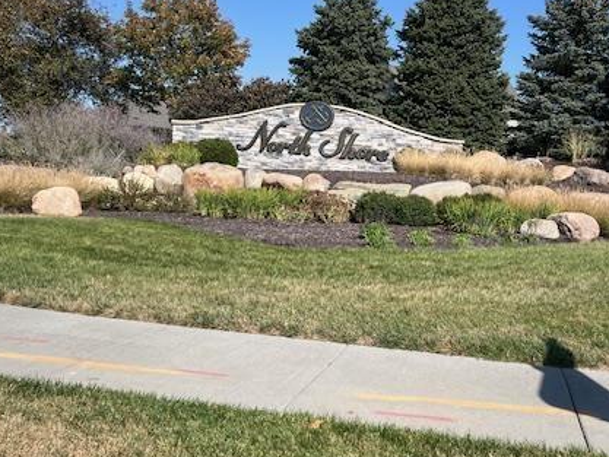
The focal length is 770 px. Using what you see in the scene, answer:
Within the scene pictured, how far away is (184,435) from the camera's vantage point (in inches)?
159

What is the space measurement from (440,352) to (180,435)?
8.27 feet

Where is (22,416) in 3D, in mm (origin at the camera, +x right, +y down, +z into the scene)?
(-1542, 1035, 4313)

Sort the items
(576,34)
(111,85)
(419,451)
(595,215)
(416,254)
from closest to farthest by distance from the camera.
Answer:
(419,451) < (416,254) < (595,215) < (576,34) < (111,85)

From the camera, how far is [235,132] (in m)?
25.3

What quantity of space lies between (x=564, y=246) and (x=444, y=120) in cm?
1989

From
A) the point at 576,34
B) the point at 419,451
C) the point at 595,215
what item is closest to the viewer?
the point at 419,451

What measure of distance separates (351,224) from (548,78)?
1717 centimetres

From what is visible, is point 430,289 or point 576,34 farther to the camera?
point 576,34

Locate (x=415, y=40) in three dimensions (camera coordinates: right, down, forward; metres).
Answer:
(4.74, -8.04, 32.63)

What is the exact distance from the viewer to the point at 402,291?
7.99 metres

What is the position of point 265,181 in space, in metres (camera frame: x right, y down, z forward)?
(-1.00, -1.19, 19.76)

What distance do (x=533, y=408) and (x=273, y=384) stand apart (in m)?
1.67

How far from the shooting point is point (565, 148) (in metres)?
27.0

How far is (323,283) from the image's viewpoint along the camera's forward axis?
8.36 metres

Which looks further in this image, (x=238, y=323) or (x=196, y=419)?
(x=238, y=323)

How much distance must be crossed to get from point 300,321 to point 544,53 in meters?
25.8

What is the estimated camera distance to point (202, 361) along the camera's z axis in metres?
5.60

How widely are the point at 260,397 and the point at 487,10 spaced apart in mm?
30209

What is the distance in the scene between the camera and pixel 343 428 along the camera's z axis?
4173 mm

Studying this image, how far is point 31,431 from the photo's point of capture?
13.5 ft

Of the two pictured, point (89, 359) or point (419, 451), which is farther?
point (89, 359)

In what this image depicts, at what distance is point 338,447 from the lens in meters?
3.89
